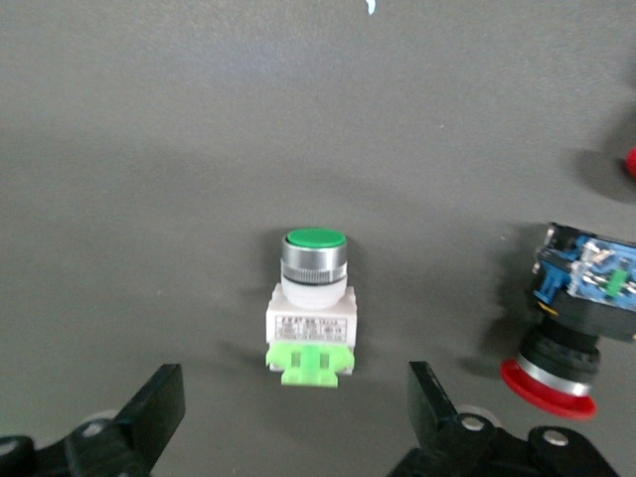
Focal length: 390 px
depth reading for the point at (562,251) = 16.0 centimeters
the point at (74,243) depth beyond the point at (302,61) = 2.5 centimeters
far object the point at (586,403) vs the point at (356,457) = The point at (356,457)
